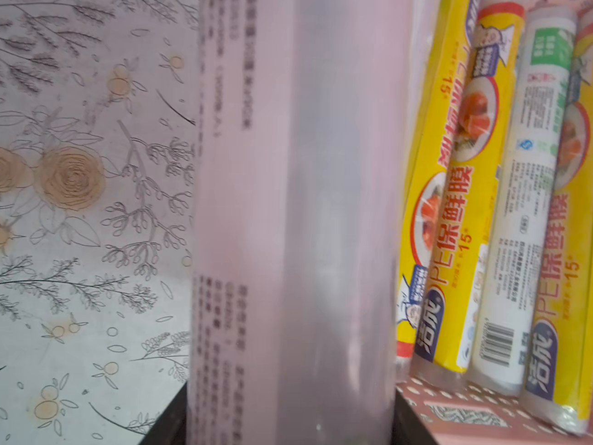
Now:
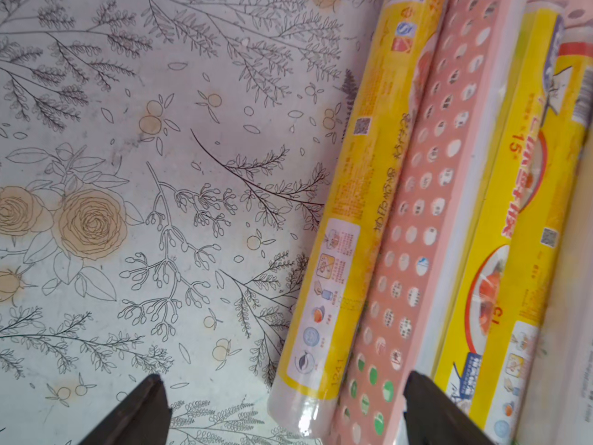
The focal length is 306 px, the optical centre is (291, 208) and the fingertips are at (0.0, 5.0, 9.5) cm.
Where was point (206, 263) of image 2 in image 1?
[180, 209]
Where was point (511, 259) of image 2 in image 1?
[447, 185]
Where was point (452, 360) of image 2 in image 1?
[402, 273]
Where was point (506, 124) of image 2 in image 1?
[437, 69]
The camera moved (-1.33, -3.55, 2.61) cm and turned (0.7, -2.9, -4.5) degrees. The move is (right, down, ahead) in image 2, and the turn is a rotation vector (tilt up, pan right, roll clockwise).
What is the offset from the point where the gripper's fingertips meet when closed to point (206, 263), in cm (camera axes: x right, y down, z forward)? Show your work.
Match in image 1: (180, 209)
Lens distortion: small
Without the rotation = (180, 209) rotated by (-0.7, 2.9, 4.5) degrees = (197, 205)
Disparity in y = 205 - 263 = -58 px
Pixels from centre = 205 - 208 = -3 px
Depth = (focal length · move down - pixels from centre · move ahead) / disparity = (306 · (-3.55) - (-3) · 2.61) / (-58) = (-1086.3 - (-7.83)) / (-58) = -1078.47 / (-58) = 18.6 cm
Right of the camera ≈ -5.2 cm
Down from the camera ≈ 3.1 cm
Offset = (right, down, depth) - fingertips = (-5.2, 3.1, 18.6) - (0.0, 5.0, 9.5) = (-5.2, -1.9, 9.1) cm
Between the fingers? no
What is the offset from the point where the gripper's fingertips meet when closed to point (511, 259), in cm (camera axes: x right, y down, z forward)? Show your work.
Match in image 1: (447, 185)
Lens distortion: small, but non-square pixels can throw off triangulation
Estimated depth ≈ 20.5 cm
Right of the camera ≈ 14.8 cm
Down from the camera ≈ 3.2 cm
Offset = (right, down, depth) - fingertips = (14.8, 3.2, 20.5) - (0.0, 5.0, 9.5) = (14.8, -1.8, 11.0) cm
Between the fingers? no
